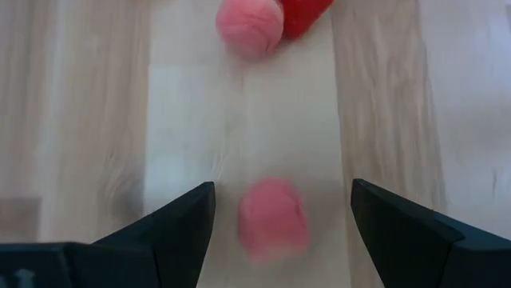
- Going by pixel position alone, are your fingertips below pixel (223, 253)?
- Nope.
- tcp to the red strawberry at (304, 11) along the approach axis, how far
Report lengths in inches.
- Close to 1.0 inches.
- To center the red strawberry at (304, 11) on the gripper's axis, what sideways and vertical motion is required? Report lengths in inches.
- The gripper should go 0.4 inches right and 2.8 inches up.
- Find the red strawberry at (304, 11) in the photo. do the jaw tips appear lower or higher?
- In the photo, the jaw tips appear lower than the red strawberry at (304, 11).
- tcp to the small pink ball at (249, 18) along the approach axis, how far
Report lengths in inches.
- Close to 0.6 inches.
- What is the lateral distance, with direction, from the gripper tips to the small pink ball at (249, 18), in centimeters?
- Close to 1.3 centimeters left.
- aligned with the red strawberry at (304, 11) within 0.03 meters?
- Nope.
